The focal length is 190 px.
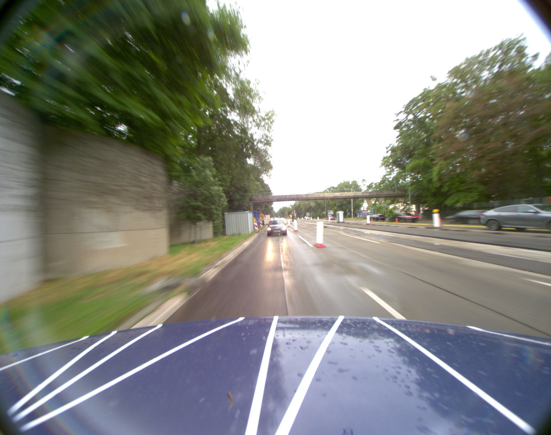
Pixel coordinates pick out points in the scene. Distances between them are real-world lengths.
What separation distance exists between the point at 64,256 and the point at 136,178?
3.04 metres

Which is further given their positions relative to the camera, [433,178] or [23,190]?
[433,178]

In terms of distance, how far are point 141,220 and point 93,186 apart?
1.70 metres

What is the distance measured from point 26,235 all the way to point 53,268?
50.6 inches

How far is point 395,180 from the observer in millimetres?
44222

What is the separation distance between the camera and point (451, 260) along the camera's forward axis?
23.3 ft

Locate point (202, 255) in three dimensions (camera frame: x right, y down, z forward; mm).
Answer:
(-3182, 1544, 8303)

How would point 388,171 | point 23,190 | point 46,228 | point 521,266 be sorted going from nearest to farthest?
point 23,190 < point 46,228 < point 521,266 < point 388,171

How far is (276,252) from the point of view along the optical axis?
10.3 meters

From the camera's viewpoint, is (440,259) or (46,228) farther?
(440,259)

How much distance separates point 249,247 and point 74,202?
24.3ft

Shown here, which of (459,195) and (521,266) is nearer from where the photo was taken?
(521,266)

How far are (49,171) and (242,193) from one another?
22.4m

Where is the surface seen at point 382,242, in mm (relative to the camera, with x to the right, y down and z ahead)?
(6798, 1444, 12475)

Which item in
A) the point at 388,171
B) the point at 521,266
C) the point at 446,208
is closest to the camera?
the point at 521,266

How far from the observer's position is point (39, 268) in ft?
17.1

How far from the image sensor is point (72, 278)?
5.54 metres

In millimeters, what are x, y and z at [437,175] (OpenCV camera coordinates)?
(22025, -6040, 26431)

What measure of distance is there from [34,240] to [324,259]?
352 inches

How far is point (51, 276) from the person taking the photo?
533cm

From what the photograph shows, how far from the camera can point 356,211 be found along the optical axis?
71.9 meters

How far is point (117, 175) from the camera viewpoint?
20.7 ft

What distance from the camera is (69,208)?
18.1 feet
